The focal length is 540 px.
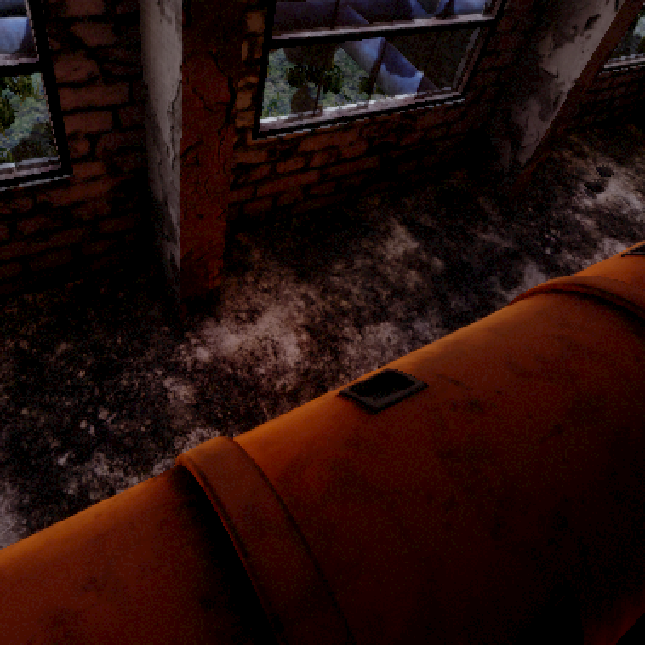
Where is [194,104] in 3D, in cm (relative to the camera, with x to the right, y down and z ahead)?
(-85, -146, 349)

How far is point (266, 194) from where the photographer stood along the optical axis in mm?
5885

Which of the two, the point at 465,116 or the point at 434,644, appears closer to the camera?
the point at 434,644

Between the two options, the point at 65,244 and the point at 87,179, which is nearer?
the point at 87,179

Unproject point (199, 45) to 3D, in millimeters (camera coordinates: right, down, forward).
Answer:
(-750, -1704, 3138)

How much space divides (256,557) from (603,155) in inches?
340

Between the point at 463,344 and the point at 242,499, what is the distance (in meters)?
1.77

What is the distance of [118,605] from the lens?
2.35 meters

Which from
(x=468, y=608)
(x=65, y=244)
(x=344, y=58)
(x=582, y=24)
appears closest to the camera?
(x=468, y=608)

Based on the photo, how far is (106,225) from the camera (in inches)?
201

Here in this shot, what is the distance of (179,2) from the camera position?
2894mm

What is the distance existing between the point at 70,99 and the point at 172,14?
1.28m

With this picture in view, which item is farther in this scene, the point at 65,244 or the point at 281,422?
the point at 65,244

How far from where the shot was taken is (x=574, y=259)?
715 cm

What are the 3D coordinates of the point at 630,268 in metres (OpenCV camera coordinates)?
(2.51, -0.46, 4.30)

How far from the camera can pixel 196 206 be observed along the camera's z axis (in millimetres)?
4310

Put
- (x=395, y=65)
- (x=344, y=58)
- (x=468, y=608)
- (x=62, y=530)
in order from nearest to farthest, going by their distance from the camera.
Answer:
(x=468, y=608) → (x=62, y=530) → (x=395, y=65) → (x=344, y=58)

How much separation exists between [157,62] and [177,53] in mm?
486

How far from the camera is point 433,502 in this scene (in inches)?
107

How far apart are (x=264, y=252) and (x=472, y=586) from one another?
168 inches

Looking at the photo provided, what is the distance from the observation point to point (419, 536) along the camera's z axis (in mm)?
2626

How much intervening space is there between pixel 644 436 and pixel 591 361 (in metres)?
0.49

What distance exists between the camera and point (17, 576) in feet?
8.29
